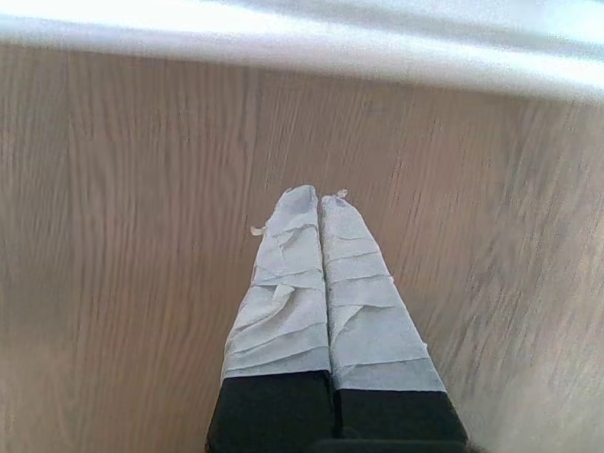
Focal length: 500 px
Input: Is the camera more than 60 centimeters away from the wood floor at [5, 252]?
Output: no
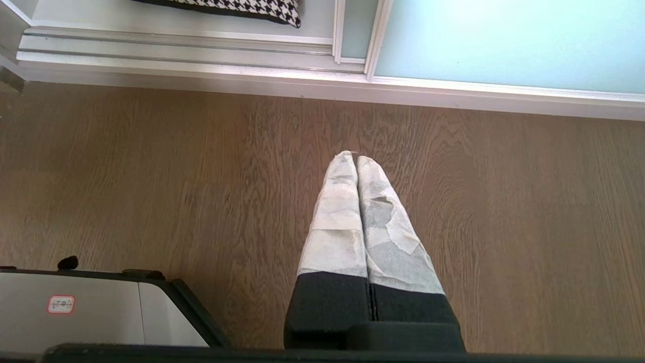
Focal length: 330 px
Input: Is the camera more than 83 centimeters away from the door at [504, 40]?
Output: no
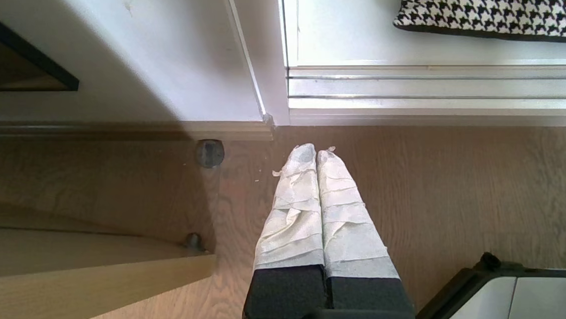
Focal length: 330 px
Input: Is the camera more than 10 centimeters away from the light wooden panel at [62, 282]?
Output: yes
